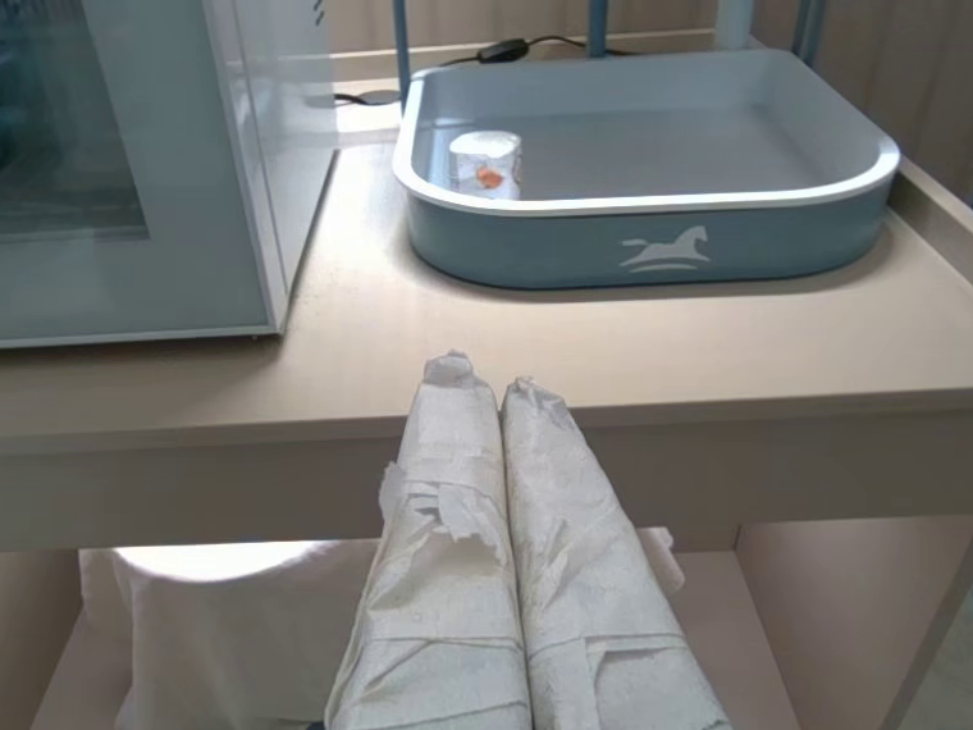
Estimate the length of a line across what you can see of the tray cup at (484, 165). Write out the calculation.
Actual size ~ 4.6 cm
Endpoints: (452, 165), (519, 165)
Apparent size = 519 - 452 = 67 px
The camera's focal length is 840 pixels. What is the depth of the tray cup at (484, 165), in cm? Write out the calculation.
Depth = focal length * actual size / apparent size = 840 * 4.6 / 67 = 57.7 cm
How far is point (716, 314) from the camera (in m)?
0.52
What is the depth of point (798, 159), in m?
0.67
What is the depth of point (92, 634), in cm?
97.8
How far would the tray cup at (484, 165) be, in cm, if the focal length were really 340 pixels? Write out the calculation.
Depth = focal length * actual size / apparent size = 340 * 4.6 / 67 = 23.3 cm
